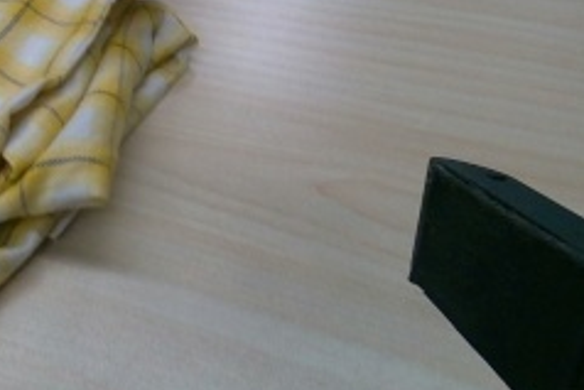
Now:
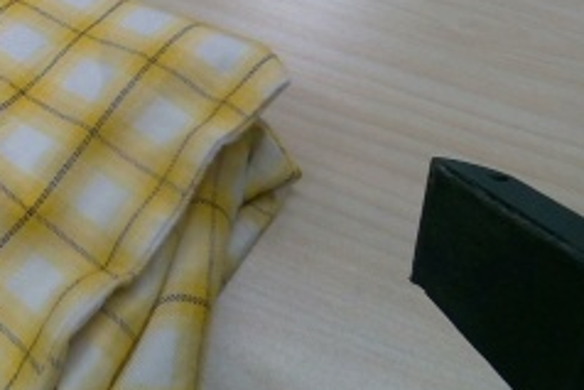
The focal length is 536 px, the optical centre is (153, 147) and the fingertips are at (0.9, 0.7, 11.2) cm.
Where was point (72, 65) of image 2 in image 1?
out of view
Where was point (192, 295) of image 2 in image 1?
[106, 90]
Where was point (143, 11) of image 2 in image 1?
out of view
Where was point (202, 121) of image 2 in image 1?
out of view
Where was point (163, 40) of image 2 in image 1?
out of view
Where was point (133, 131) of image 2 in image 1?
[58, 3]
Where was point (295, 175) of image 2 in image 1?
[192, 39]
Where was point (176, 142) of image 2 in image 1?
[88, 1]
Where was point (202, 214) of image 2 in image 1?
[114, 51]
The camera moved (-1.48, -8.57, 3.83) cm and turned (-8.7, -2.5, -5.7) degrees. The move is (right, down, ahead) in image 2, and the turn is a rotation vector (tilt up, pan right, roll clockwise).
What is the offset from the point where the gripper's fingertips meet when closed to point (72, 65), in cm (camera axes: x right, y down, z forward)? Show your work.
In image 1: out of view, so can't triangulate
Estimated depth: about 17.3 cm
Right of the camera = (x - centre x) * depth / focal length = (72 - 153) * 17.3 / 536 = -2.6 cm
Down from the camera = (y - centre y) * depth / focal length = (65 - 147) * 17.3 / 536 = -2.6 cm
From the fingertips = (right, down, depth) - fingertips = (-2.6, -2.6, 17.3) - (0.9, 0.7, 11.2) = (-3.5, -3.3, 6.1) cm
Would closing now pinch that exact spot? no
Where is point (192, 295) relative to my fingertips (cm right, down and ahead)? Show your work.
In image 1: (106, 90)
Lens distortion: small
Without the rotation = (106, 90) rotated by (8.7, 2.5, 5.7) degrees = (139, 3)
Disparity in y = 3 - 295 = -292 px
Pixels from centre = 3 - 147 = -144 px
Depth = (focal length * move down - pixels from centre * move ahead) / disparity = (536 * (-8.57) - (-144) * 3.83) / (-292) = (-4593.52 - (-551.52)) / (-292) = -4042 / (-292) = 13.8 cm
Right of the camera = (x - centre x) * depth / focal length = (192 - 153) * 13.8 / 536 = 1.0 cm
Down from the camera = (y - centre y) * depth / focal length = (295 - 147) * 13.8 / 536 = 3.8 cm
From the fingertips = (right, down, depth) - fingertips = (1.0, 3.8, 13.8) - (0.9, 0.7, 11.2) = (0.1, 3.1, 2.6) cm
Would closing now pinch that exact spot? no
